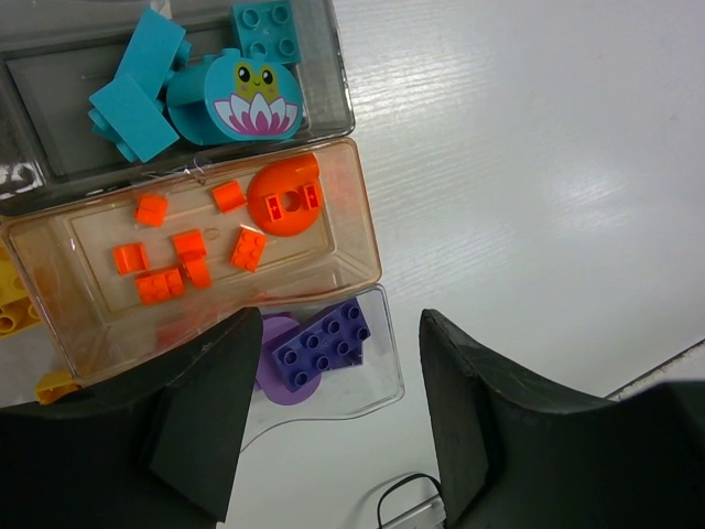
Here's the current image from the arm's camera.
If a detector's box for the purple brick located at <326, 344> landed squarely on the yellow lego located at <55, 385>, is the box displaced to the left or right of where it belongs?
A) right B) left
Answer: B)
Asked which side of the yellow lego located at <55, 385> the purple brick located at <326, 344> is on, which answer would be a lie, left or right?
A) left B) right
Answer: A)
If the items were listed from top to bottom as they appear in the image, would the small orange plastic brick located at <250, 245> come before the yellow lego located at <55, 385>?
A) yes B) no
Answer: A)
